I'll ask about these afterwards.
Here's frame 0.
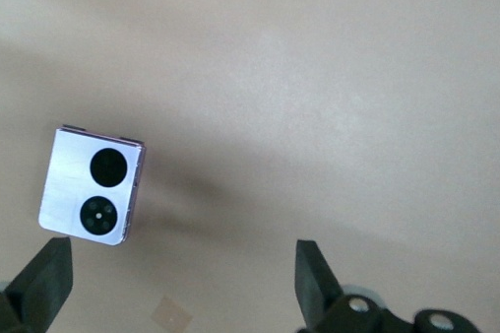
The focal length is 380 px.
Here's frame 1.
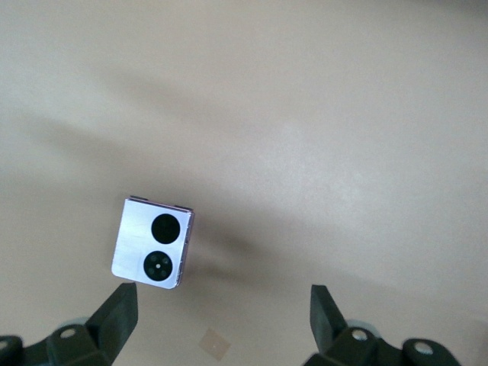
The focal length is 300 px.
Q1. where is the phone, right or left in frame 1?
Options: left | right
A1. left

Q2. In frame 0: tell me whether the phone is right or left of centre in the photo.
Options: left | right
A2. left

